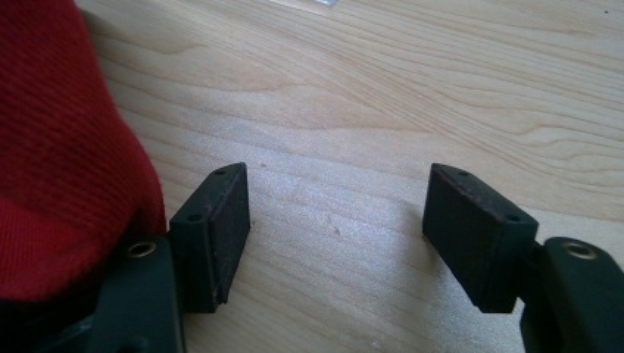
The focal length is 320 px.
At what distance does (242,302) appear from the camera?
0.10 metres

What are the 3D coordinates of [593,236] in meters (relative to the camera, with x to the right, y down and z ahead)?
(0.095, 0.020, 0.107)

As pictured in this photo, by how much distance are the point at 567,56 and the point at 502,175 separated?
0.261ft

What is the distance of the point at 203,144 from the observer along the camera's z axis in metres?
0.12

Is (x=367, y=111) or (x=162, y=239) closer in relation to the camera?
(x=162, y=239)

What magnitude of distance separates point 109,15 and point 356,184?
0.15 m

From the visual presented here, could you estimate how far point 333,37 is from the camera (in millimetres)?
154

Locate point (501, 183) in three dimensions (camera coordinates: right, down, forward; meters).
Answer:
(0.069, 0.003, 0.117)

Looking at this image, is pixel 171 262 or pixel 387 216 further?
pixel 387 216

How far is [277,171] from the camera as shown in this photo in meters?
0.12

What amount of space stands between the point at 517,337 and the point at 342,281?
0.05 metres

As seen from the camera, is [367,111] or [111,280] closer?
[111,280]

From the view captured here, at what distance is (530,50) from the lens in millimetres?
150

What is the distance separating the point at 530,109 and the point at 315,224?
103mm

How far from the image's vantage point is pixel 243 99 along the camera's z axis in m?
0.14

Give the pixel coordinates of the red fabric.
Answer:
(58,147)

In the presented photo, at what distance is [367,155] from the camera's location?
0.12 metres

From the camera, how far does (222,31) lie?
0.512ft
